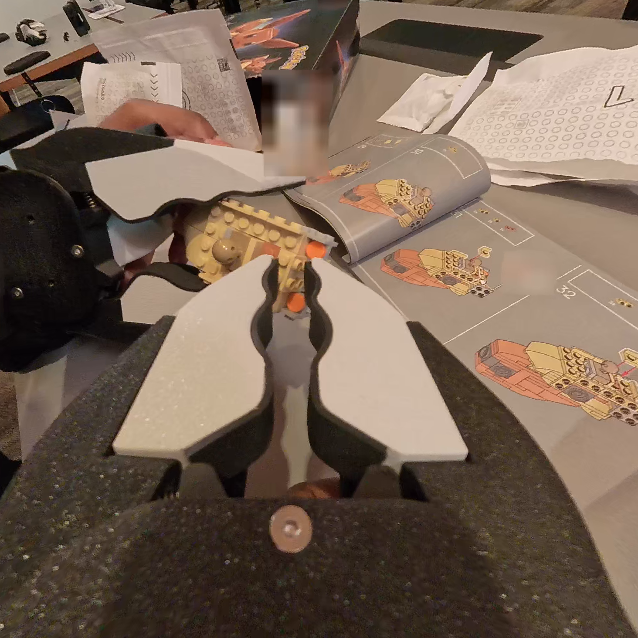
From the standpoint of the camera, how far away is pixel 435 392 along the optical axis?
3.13 inches

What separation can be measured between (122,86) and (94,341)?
27.8cm

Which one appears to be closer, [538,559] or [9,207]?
[538,559]

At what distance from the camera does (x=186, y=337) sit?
87 millimetres

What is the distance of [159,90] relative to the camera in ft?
1.09

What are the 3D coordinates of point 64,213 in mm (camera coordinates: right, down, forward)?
(-112, -47, 141)

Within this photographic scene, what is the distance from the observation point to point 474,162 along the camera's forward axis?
267 millimetres

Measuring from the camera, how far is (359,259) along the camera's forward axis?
0.901 ft

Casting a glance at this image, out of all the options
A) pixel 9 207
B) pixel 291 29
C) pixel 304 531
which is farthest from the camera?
pixel 291 29

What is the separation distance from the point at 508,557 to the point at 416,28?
0.70 m

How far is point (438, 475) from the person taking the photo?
6.5 centimetres

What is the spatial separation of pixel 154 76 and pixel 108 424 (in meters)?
0.40

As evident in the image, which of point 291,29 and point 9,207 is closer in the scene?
point 9,207

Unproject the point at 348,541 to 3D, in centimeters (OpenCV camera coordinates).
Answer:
(0.4, 3.0, 5.2)

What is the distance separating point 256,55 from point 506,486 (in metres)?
0.47

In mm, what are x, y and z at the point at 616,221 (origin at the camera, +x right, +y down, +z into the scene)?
(209, -72, 263)

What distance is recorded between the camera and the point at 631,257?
0.24m

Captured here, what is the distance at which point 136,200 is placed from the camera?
141mm

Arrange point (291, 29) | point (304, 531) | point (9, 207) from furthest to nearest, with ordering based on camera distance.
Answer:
1. point (291, 29)
2. point (9, 207)
3. point (304, 531)

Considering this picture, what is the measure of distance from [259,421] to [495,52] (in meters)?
0.56

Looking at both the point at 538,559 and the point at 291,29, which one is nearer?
the point at 538,559

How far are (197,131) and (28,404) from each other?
23.9 cm

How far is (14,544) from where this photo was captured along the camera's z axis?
0.165 feet
